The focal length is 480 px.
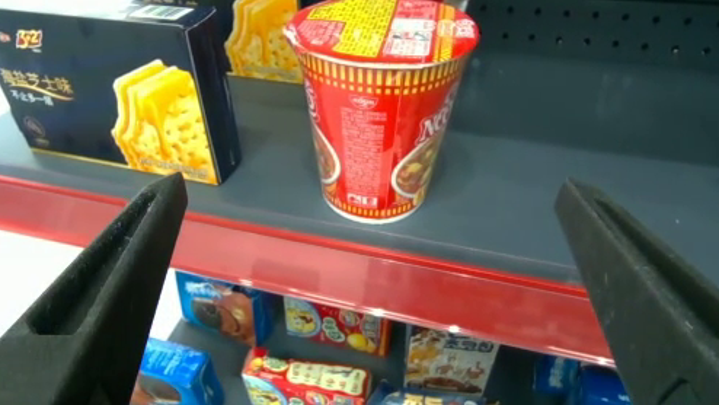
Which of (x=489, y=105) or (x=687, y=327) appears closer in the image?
(x=687, y=327)

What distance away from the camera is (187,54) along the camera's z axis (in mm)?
241

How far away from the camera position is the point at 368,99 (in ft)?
0.697

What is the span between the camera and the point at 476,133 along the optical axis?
0.343m

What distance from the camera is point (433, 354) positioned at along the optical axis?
1.813ft

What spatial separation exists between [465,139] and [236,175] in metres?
0.158

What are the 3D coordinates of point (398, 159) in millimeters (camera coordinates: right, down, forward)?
(19, -21, 239)

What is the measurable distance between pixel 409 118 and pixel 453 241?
73 millimetres

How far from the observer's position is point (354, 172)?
9.68 inches

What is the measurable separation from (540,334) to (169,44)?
242 mm

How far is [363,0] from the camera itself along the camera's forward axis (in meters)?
0.258

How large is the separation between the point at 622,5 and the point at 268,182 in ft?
1.153

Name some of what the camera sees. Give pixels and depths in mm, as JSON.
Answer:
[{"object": "noodle cup", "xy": [384, 104], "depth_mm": 213}]

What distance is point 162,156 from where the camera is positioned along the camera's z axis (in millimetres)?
288

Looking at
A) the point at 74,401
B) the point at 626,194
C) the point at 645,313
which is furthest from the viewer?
the point at 626,194

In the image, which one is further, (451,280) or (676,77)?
(676,77)

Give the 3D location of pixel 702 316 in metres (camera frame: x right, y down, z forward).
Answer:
(0.058, 0.019, 0.082)

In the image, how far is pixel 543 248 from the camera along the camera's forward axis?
0.833 ft
